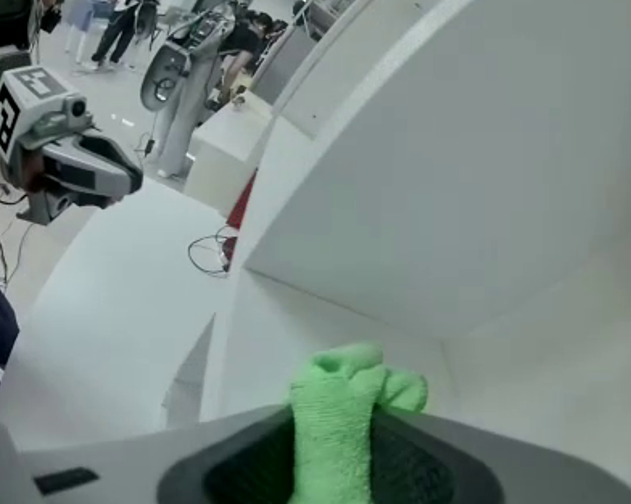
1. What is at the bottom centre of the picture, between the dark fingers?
A bright green cloth
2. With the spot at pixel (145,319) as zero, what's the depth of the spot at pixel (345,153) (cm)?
-43.7 centimetres
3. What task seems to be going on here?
Handling a cloth by a white shelf, perhaps wiping it
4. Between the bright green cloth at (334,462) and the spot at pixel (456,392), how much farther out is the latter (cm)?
13.5 centimetres
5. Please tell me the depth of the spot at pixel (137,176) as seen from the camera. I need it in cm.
20.9 centimetres
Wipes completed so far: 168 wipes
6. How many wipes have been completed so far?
So far, 168 wipes have been completed.
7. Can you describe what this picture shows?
A gripper holds a bright green cloth beside a white shelf or cabinet, with another robot gripper, equipment and people in the background.
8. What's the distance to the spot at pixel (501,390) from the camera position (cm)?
17.4 centimetres
